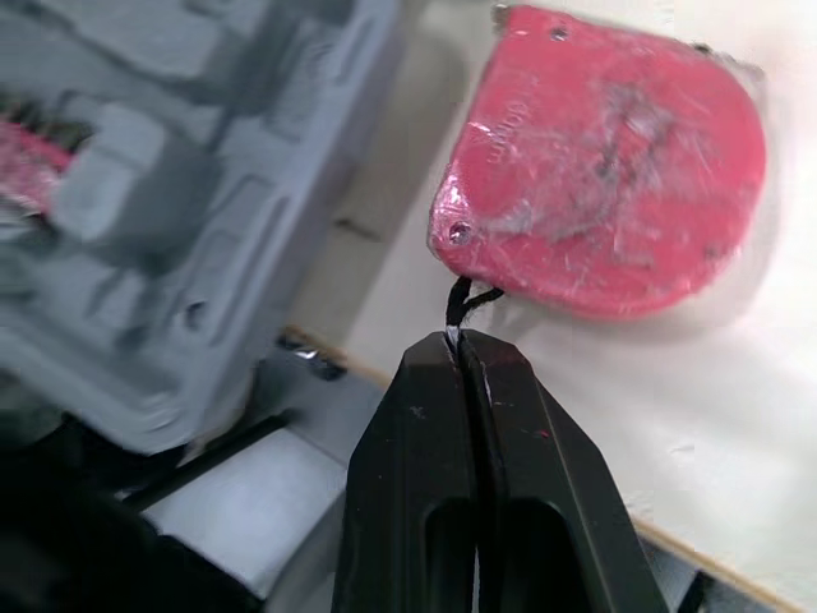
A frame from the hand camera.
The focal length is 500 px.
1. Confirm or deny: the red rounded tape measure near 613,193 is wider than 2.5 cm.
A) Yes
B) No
A
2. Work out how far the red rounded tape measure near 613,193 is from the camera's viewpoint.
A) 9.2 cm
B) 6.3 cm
A
